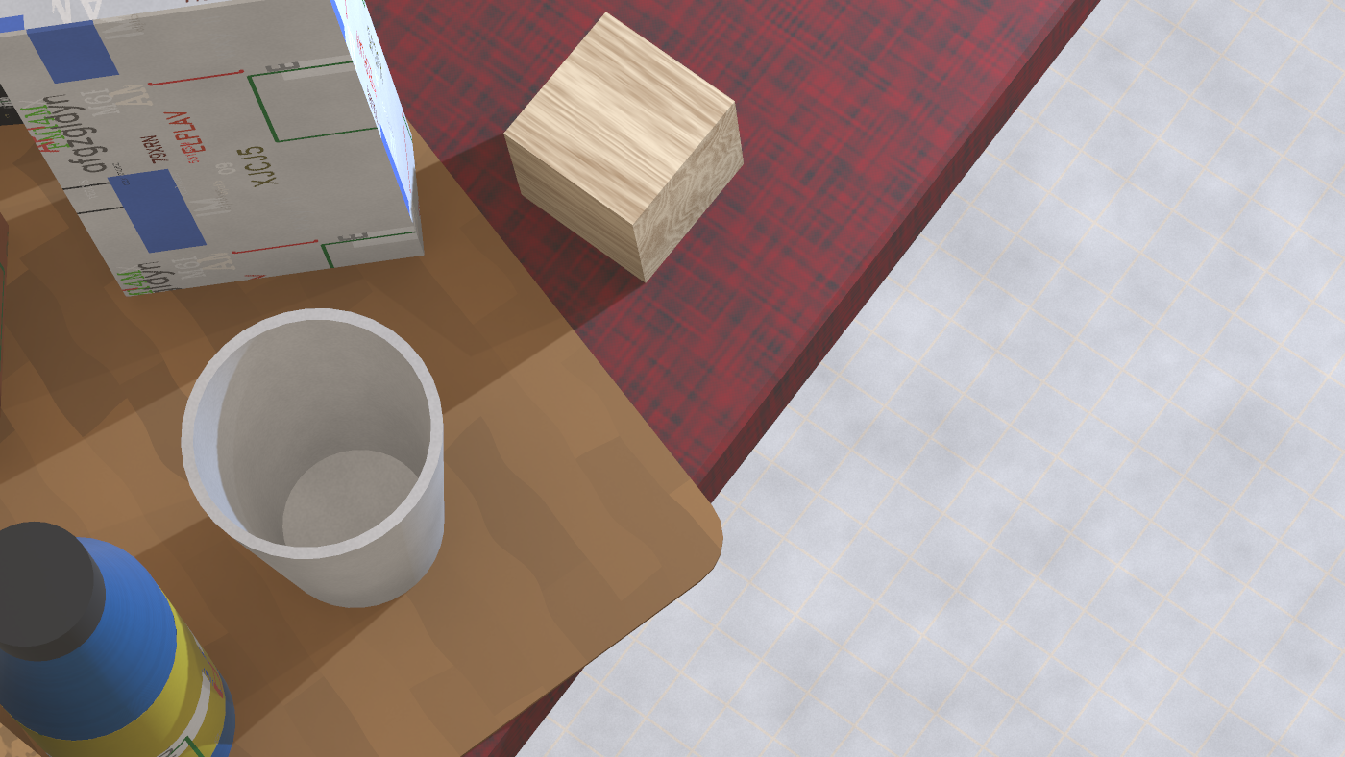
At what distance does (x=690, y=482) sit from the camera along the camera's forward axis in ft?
3.376

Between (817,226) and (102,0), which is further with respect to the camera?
(817,226)

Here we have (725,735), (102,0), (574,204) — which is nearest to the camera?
(102,0)

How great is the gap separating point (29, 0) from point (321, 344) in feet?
0.421

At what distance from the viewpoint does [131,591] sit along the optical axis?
36.15 inches

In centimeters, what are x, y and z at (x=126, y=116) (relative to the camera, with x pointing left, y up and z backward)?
(13.3, 6.4, -94.6)

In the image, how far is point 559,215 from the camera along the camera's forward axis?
41.42 inches

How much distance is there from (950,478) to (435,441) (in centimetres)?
102.0

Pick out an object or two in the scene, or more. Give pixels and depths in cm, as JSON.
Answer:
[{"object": "block", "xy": [625, 146], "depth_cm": 101.6}]

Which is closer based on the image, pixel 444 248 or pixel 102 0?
pixel 102 0

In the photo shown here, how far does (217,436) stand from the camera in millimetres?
977

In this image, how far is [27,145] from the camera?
1075 millimetres

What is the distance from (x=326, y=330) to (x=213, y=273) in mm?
87

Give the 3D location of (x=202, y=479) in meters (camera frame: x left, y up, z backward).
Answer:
(0.116, -0.025, -0.957)

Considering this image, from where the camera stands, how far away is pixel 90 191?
98.7cm

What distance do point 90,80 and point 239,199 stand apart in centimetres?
8.7

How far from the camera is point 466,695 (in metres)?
1.014

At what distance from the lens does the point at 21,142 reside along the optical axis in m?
1.076
